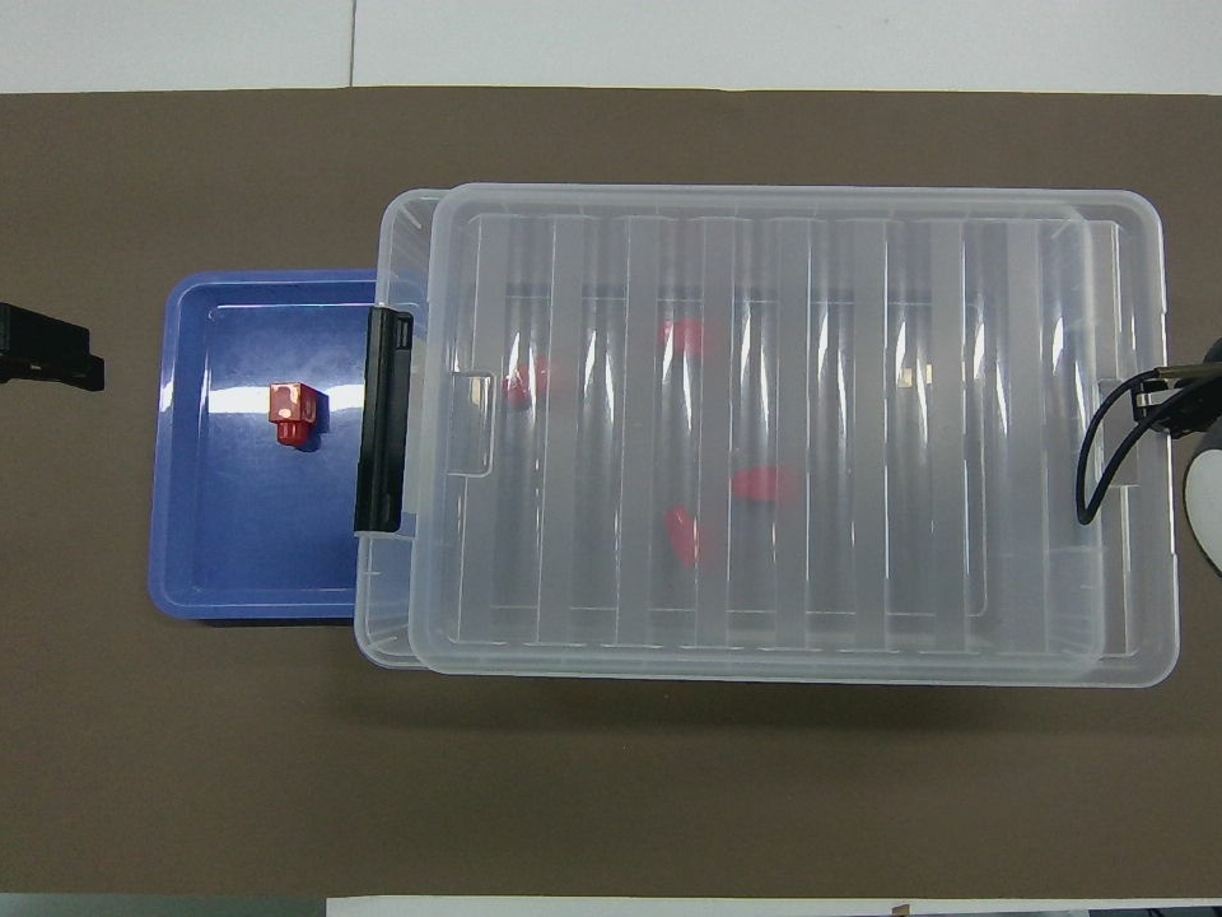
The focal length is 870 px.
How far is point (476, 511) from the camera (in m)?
0.679
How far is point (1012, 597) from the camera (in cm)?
66.6
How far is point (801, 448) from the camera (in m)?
0.683
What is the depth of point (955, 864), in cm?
81.5
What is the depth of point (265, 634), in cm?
83.7
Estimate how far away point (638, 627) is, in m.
0.666
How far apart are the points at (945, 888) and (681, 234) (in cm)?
63.9
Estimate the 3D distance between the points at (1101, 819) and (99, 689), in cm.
96.0
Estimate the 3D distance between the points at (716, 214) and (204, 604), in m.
0.596
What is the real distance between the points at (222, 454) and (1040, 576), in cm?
75.8
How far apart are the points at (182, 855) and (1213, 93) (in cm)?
125.7
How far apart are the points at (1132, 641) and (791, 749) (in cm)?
32.9
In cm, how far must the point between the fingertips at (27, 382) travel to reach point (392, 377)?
23.0
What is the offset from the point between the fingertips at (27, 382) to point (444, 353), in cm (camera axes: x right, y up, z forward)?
21.9, 3.7, 14.9
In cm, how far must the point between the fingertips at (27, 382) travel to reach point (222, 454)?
30.3
